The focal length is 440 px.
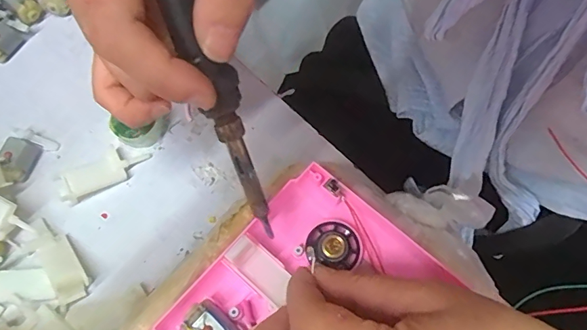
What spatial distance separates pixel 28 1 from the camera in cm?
32.4

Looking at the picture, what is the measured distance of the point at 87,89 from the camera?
0.320 meters

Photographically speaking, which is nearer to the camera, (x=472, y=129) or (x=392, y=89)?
(x=472, y=129)

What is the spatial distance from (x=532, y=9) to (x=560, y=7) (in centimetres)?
1.1

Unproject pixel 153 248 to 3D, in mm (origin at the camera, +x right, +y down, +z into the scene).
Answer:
(-87, 52, 271)

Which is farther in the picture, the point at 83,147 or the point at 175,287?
the point at 83,147

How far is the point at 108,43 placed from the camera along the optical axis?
6.07 inches

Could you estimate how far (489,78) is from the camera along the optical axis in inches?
9.13

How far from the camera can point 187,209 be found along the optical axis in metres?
0.282

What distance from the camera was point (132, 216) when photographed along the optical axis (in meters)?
0.280

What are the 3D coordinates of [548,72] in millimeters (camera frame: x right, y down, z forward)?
(116, -42, 204)

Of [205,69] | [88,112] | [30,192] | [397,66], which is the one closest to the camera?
[205,69]

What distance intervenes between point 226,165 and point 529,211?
8.41 inches

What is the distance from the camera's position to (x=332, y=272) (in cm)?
20.6

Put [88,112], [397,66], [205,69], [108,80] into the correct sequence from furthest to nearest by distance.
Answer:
[397,66] > [88,112] > [108,80] > [205,69]

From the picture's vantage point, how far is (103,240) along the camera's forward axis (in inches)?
10.77

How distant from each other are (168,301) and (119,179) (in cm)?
10.0

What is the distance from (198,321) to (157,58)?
12.4 cm

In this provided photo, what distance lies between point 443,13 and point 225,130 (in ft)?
0.374

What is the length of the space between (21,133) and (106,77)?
0.121 meters

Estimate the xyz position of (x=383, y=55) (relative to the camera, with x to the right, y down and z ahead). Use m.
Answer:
(0.074, -0.090, 0.364)

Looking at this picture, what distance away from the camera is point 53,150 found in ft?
0.967
